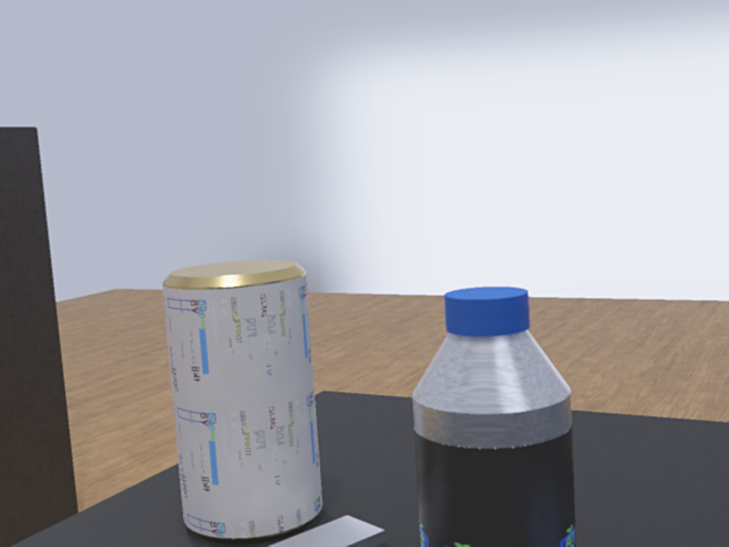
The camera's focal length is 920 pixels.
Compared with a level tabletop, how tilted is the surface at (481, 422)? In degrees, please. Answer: 90°
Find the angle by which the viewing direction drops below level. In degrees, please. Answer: 7°
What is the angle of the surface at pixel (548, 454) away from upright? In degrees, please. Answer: 0°
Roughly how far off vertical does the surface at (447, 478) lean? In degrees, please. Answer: 0°
